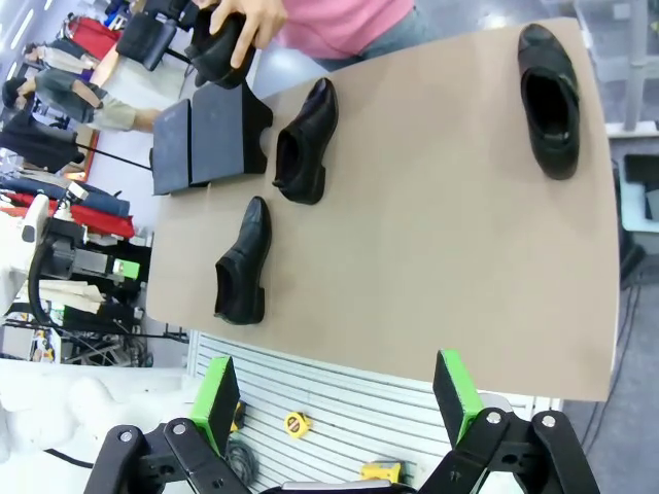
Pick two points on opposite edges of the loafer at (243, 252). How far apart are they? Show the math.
Physical span ~ 25.9 cm
Opposite edges: (236, 324), (248, 203)
Span in the image = sqrt((248 - 236)**2 + (324 - 203)**2) = 122 px
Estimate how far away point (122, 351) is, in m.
3.17
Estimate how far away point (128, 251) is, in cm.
194.2
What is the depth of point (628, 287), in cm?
99.9
